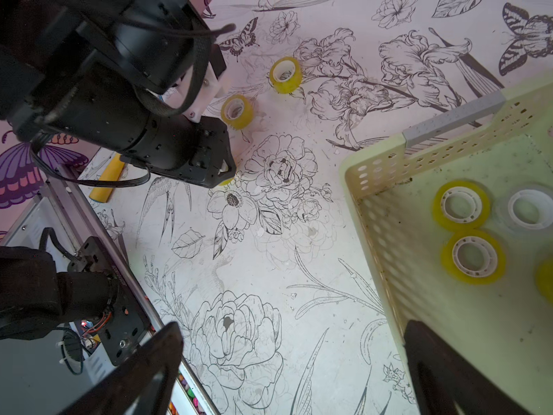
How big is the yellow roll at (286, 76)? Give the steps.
Real size: about 5.2 cm
Edge pixels: (278, 60), (293, 90)
Apparent size = sqrt((293 - 278)^2 + (90 - 60)^2) = 34 px
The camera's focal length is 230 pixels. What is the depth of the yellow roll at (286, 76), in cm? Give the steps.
Distance = focal length * real size / apparent size = 230 * 5.2 / 34 = 35.2 cm
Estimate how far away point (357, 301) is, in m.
0.260
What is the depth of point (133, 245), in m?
0.382
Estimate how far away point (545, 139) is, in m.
0.233
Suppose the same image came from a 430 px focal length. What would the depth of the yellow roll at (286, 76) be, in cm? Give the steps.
Distance = focal length * real size / apparent size = 430 * 5.2 / 34 = 65.8 cm
